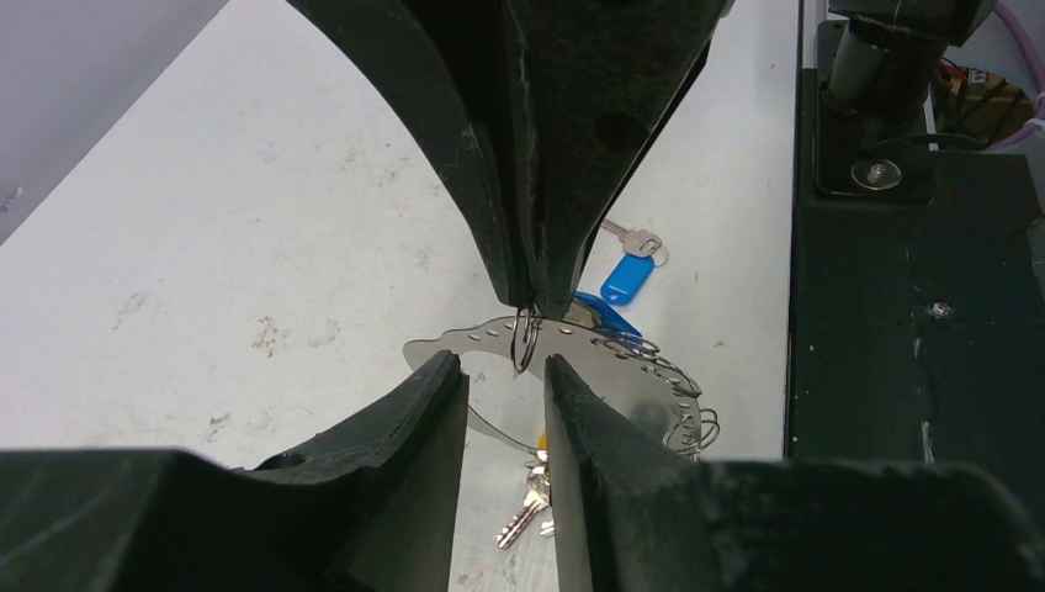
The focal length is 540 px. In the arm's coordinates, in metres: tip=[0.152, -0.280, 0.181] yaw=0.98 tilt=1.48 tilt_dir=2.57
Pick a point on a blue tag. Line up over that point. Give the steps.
Blue tag: pixel (625, 280)
Spot straight below the gripper: (501, 363)
Offset right in the image ≈ 0.045 m
Offset up in the image ≈ 0.143 m
Image right, in the arm's axes = (cos(yaw), sin(yaw)) = (cos(0.98), sin(0.98)) = (0.557, 0.830)
Image up, in the arm's axes = (-sin(yaw), cos(yaw)) = (-0.830, 0.557)
Move = offset right · image right + offset up · image up = 0.045 · (0.557, 0.830) + 0.143 · (-0.830, 0.557) = (-0.094, 0.117) m
New position = tip + move = (0.152, -0.280) + (-0.094, 0.117) = (0.058, -0.163) m
Length of the move = √((-0.094)² + 0.117²) = 0.150 m
Already lined up (within 0.02 m)? 0.150 ≥ 0.02, so no
